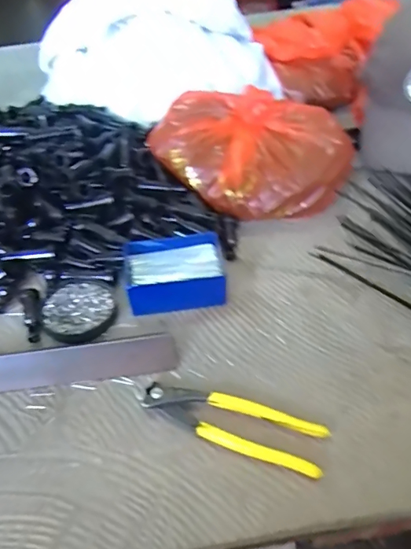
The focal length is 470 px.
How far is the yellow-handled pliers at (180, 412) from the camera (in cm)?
40.4
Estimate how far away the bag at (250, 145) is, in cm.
63.4
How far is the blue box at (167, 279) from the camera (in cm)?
52.3
